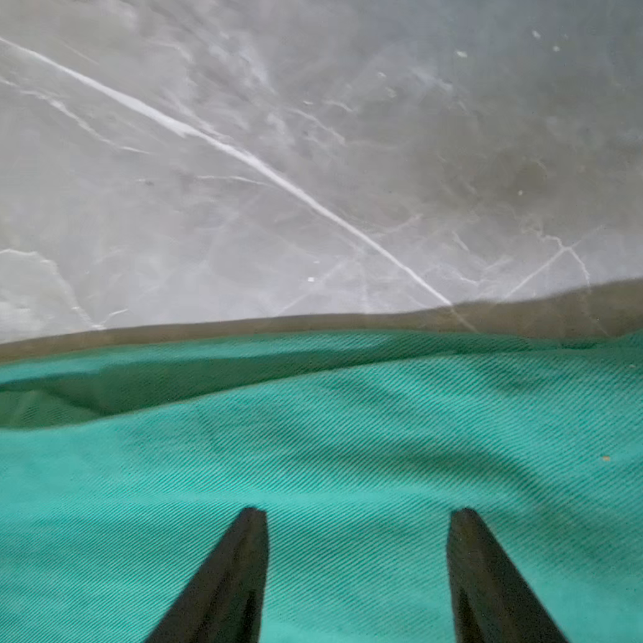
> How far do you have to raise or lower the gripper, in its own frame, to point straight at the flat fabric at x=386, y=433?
Down by 4.1 cm
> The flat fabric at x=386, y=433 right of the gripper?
Yes
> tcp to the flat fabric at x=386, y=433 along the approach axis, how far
7.0 cm
